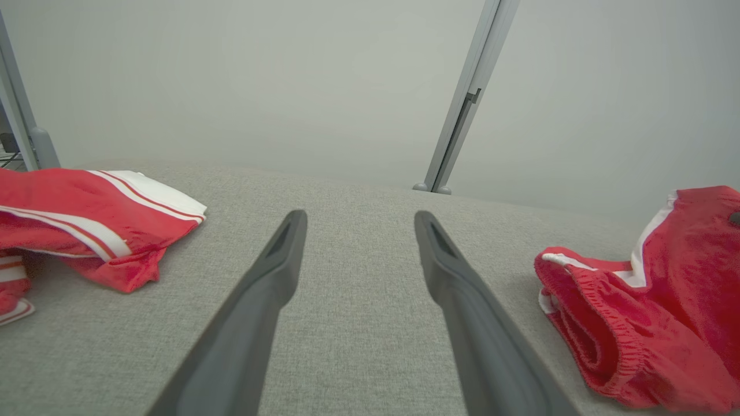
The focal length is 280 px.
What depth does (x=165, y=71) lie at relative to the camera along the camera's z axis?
595mm

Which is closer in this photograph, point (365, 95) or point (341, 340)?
point (341, 340)

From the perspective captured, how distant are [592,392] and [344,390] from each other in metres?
0.194

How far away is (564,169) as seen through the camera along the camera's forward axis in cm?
76.3

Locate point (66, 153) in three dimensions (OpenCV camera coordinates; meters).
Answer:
(-0.773, -0.124, 0.684)

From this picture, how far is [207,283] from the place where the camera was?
23.0 cm

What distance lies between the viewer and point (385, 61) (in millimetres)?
606

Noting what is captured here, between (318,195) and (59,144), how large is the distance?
77.5 cm

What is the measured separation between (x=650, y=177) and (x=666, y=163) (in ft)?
0.171

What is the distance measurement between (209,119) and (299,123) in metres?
0.209

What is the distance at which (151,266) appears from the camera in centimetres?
22.0

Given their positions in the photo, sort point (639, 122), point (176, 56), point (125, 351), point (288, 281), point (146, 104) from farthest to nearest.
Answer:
point (639, 122) > point (146, 104) > point (176, 56) > point (125, 351) > point (288, 281)

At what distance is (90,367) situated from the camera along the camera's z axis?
6.51 inches

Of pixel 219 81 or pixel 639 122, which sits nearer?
pixel 219 81

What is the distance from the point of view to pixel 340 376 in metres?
0.189

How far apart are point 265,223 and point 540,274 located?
276mm

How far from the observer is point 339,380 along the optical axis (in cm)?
18.7

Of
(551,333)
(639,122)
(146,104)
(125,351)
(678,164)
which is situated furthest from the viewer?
(678,164)

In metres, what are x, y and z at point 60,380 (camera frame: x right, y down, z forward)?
(-0.186, 0.108, 0.156)

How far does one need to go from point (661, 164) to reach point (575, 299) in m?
0.876

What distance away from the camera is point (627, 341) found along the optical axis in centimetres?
18.3

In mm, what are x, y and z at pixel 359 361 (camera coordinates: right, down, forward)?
(-6, 114, 199)

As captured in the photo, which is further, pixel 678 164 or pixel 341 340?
pixel 678 164
